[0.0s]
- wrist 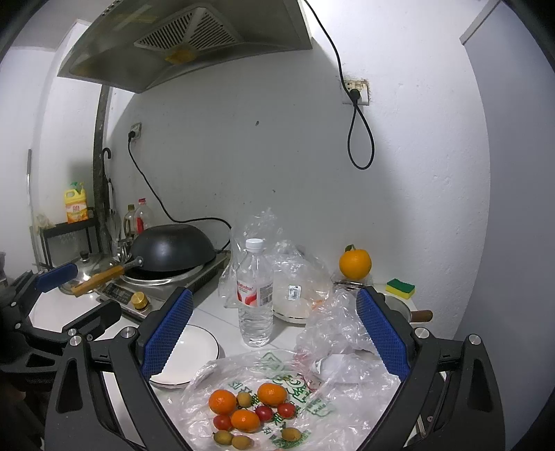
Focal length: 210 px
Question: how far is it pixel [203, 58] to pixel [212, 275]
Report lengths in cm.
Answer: Close to 85.7 cm.

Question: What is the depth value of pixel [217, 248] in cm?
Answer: Estimated at 80.3 cm.

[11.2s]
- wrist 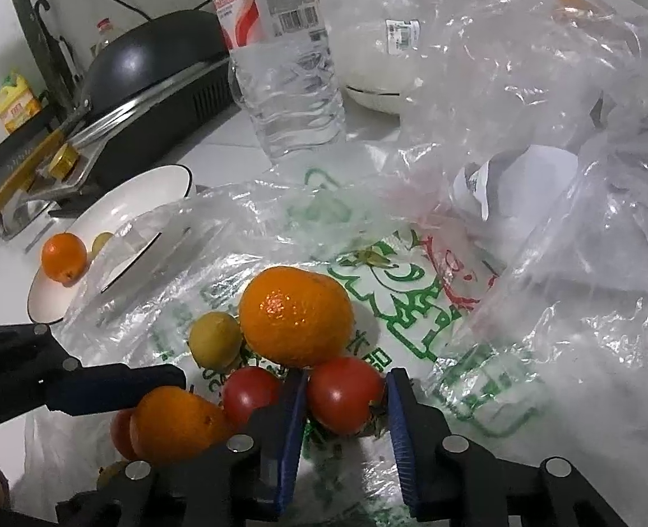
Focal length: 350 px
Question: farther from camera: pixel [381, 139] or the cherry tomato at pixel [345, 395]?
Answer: I think pixel [381, 139].

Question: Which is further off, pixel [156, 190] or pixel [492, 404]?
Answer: Pixel [156, 190], by depth.

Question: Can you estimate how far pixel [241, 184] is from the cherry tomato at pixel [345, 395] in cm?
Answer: Best guess: 12.7 cm.

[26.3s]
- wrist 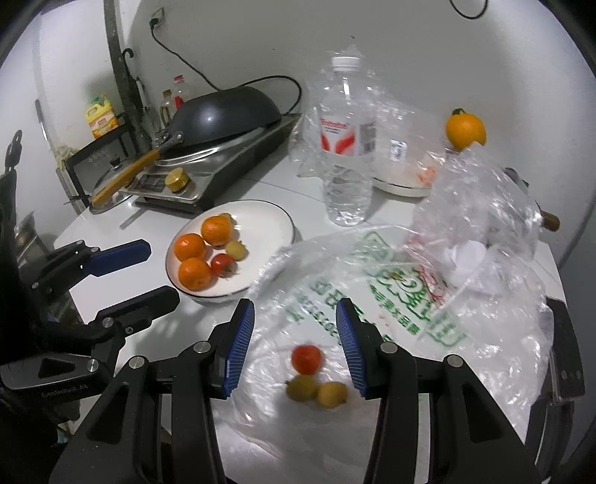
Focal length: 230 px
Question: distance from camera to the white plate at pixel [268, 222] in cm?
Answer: Maybe 32.2 cm.

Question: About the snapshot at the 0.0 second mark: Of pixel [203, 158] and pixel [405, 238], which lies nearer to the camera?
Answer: That's pixel [405, 238].

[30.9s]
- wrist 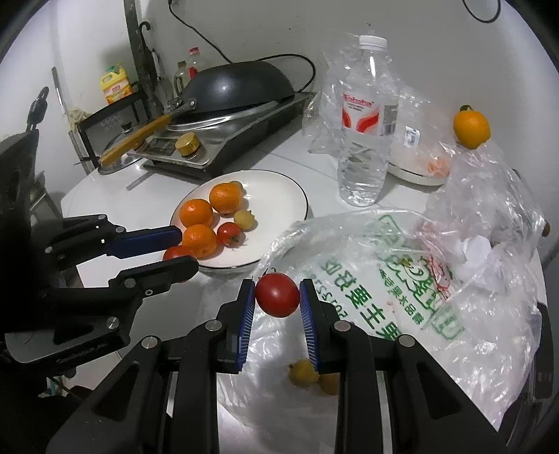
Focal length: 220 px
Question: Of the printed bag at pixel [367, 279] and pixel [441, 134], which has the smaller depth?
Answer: It's the printed bag at pixel [367, 279].

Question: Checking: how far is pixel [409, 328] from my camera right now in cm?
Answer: That's 16.4 cm.

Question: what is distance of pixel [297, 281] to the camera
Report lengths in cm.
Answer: Close to 21.0 cm.

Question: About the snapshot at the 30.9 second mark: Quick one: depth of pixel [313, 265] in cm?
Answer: Looks like 22.2 cm.

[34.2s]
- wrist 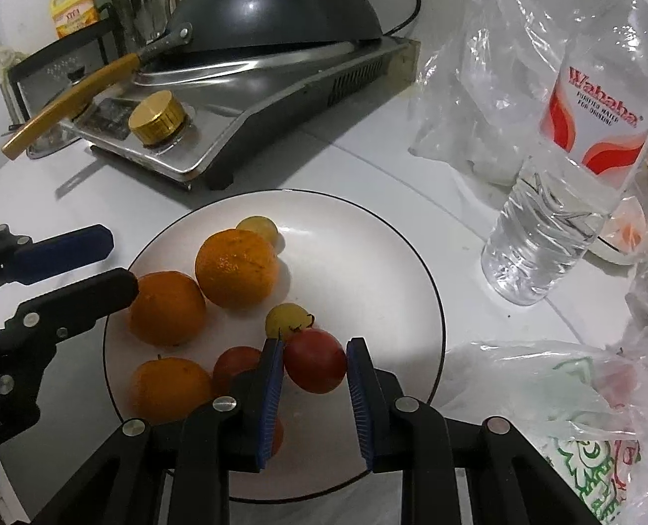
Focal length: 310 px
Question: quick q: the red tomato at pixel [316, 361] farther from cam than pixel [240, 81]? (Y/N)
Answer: N

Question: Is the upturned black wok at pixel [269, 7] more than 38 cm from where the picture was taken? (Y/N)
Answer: N

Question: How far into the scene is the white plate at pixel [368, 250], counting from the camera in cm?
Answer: It's 17.7 cm away.

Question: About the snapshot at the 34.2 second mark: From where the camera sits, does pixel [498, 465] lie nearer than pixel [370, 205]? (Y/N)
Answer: Y

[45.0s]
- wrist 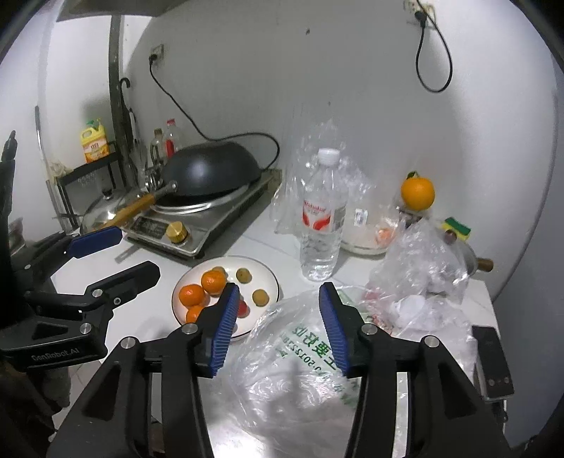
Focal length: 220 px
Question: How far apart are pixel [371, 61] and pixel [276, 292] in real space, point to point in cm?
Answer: Looks like 61.5 cm.

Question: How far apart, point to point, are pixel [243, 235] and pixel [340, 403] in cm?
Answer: About 41.0 cm, straight-line.

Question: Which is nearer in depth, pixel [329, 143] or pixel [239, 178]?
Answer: Pixel [329, 143] is closer.

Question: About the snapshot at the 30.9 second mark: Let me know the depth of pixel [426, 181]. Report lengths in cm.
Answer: The depth is 28.2 cm.

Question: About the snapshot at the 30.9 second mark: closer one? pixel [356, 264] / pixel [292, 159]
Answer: Pixel [356, 264].

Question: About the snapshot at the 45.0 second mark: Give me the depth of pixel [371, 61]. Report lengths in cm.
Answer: Looks like 41.4 cm.

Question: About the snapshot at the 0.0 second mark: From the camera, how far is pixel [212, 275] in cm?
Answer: It's 68.0 cm away.

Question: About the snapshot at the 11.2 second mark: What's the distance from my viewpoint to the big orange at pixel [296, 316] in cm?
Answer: It's about 11.8 cm away.

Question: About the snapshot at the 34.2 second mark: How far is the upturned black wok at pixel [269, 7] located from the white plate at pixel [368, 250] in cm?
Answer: 27.2 cm

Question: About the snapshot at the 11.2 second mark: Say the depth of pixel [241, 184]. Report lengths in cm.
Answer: It's roughly 18.4 cm from the lens.

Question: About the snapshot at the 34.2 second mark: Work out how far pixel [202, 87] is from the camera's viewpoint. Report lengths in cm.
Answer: 21.4 cm or so.

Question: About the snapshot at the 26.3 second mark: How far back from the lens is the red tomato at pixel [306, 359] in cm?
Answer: That's 17.5 cm.

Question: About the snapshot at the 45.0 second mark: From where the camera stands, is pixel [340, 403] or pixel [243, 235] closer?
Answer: That would be pixel [340, 403].

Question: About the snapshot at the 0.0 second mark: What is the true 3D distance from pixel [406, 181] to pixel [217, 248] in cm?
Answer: Close to 71.2 cm.

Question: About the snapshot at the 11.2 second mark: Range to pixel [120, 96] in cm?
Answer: About 37.3 cm from the camera.

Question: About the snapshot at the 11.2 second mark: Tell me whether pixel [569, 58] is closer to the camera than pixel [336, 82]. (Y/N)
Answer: Y

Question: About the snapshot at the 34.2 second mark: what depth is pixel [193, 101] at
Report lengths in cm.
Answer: Looks like 19.7 cm.

